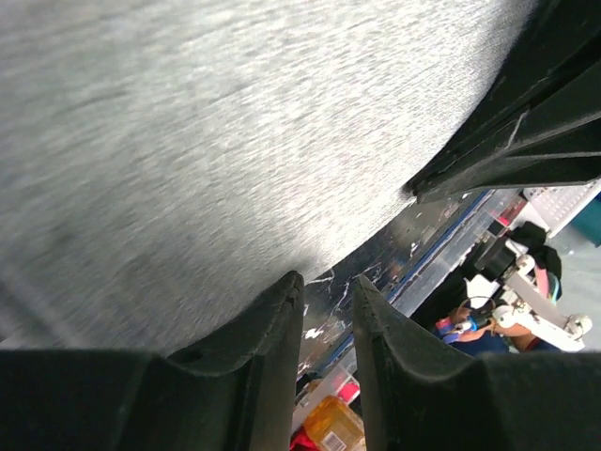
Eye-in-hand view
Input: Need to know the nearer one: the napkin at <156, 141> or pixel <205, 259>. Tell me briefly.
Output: The napkin at <156, 141> is the nearer one.
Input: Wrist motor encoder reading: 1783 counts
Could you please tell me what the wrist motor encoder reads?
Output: The wrist motor encoder reads 1783 counts.
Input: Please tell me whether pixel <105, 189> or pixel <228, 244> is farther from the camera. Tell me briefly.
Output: That's pixel <228, 244>.
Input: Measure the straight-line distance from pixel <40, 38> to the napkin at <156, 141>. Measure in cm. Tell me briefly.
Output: Straight line: 2.1 centimetres.
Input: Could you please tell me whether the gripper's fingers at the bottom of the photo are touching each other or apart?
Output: Apart
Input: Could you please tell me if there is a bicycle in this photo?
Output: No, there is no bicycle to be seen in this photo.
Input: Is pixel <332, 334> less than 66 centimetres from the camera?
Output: Yes.
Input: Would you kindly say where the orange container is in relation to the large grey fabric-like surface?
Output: The orange container is below the large grey surface, near the bottom of the photo.
